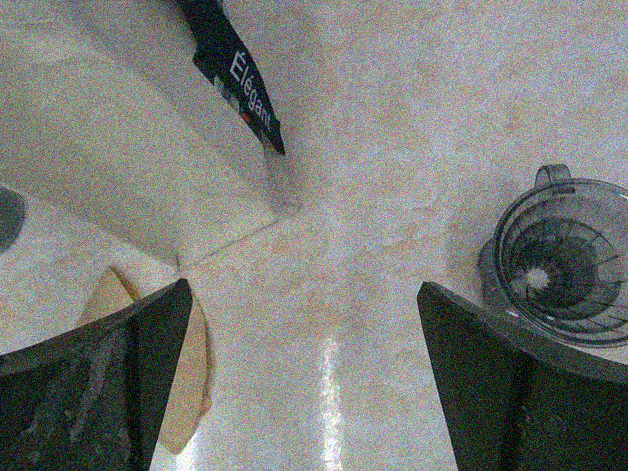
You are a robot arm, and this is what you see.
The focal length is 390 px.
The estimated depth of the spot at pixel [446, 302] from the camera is 0.122 m.
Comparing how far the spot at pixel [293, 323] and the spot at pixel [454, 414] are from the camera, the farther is the spot at pixel [293, 323].
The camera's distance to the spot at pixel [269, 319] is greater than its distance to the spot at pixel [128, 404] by 0.248 m.
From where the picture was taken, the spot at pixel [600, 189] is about 0.243 m away.
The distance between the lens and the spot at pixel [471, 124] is 0.356 m.
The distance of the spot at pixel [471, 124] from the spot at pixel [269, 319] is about 0.259 m.
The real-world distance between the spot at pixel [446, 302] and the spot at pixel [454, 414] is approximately 0.033 m.
